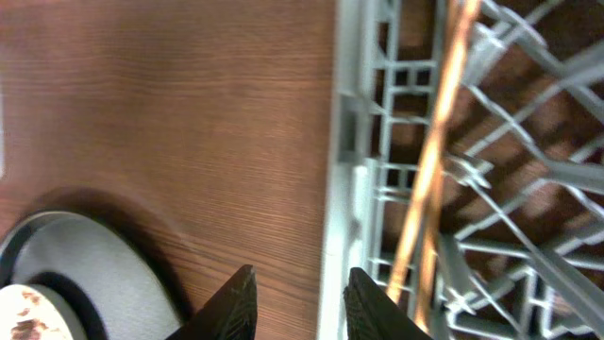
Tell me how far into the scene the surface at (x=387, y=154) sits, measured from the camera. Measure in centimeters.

I'd say 22 centimeters.

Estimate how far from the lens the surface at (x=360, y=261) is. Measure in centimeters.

About 18 centimeters from the camera.

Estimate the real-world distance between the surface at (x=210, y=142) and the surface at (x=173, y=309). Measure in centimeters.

Around 17 centimeters.

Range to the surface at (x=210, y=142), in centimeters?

The surface at (x=210, y=142) sits about 28 centimeters away.

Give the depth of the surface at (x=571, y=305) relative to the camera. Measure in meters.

0.14 meters, roughly.

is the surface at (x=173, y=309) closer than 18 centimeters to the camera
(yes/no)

No.

